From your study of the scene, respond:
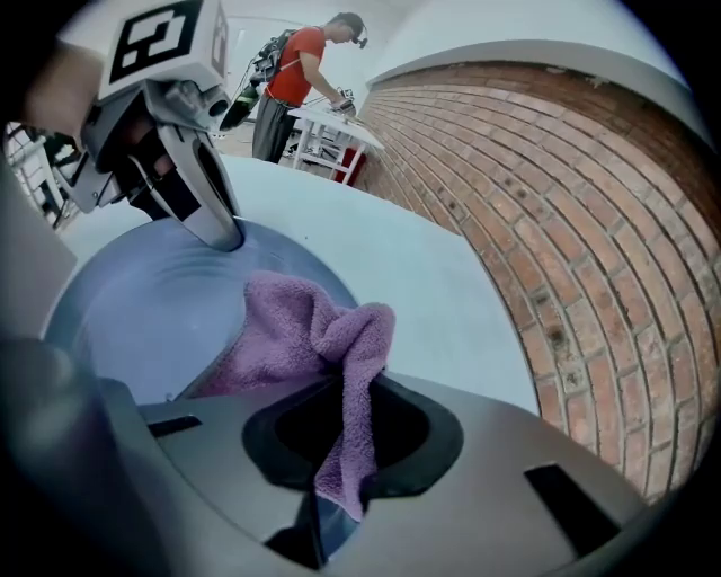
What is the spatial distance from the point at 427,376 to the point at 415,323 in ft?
0.194

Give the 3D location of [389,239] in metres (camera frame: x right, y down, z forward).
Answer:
(0.050, -0.073, 0.259)

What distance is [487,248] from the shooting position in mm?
394

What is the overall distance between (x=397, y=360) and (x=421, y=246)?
21.8 centimetres

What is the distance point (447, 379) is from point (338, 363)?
14.1 cm

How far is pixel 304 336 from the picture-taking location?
0.346ft

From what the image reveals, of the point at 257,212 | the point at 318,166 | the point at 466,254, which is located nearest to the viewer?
the point at 257,212

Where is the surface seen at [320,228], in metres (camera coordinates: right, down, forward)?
(-0.047, -0.074, 0.208)

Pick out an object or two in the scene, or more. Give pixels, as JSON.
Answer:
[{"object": "smooth blue plate", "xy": [135, 327]}]

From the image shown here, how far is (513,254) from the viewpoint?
328 millimetres

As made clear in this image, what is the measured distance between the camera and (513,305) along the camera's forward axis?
0.316 metres

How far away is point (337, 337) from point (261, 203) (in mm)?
199

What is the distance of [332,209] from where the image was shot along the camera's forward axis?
0.797 feet

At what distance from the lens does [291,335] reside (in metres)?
0.106

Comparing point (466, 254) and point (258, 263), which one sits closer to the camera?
point (258, 263)

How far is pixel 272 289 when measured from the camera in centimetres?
10.7

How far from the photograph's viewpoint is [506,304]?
331 millimetres

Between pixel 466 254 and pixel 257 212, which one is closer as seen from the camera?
pixel 257 212
